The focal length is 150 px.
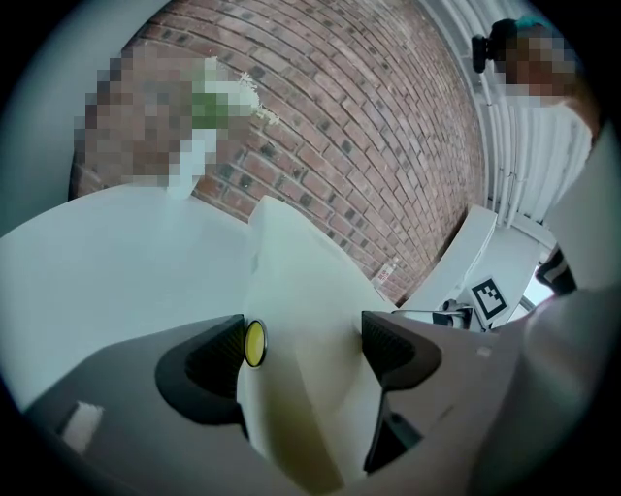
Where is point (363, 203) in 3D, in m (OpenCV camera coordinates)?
(0.227, -0.171, 0.572)

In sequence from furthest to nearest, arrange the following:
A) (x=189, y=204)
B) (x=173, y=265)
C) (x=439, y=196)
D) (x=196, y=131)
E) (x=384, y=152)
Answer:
(x=439, y=196)
(x=384, y=152)
(x=189, y=204)
(x=196, y=131)
(x=173, y=265)

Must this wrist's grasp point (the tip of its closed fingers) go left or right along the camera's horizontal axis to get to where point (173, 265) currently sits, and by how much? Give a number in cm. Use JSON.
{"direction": "left", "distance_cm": 19.7}

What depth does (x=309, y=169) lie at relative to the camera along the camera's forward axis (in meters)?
0.439

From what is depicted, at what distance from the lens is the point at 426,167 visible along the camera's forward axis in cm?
59.6

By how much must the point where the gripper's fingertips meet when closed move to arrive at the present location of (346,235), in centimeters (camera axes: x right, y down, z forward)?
(15.9, -9.4, 51.2)

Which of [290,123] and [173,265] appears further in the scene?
[290,123]

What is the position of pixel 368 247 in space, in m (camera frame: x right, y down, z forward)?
(0.301, 0.012, 0.706)

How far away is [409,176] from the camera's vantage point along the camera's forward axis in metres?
0.589

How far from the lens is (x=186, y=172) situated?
0.871 ft

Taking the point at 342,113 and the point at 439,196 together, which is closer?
the point at 342,113

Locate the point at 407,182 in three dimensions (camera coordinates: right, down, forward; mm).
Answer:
(477, -303, 598)

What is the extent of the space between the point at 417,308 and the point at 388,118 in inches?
54.15

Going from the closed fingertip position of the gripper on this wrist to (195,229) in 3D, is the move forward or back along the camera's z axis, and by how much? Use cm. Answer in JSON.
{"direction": "forward", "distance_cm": 14.9}

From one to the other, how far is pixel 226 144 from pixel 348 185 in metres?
0.422

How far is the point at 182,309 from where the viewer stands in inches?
5.14

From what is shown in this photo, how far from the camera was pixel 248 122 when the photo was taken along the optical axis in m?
0.318

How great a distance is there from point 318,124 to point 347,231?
1.360ft

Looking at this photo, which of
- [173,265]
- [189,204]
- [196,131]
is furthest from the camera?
[189,204]

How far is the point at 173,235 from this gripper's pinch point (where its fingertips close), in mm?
267

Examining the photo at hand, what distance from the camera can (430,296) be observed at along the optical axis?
100.2 cm

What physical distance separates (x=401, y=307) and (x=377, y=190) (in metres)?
1.149

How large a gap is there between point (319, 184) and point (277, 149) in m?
0.177

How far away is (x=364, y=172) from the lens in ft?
1.663

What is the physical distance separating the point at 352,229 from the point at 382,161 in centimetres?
31.0

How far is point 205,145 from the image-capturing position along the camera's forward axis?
25.7 cm
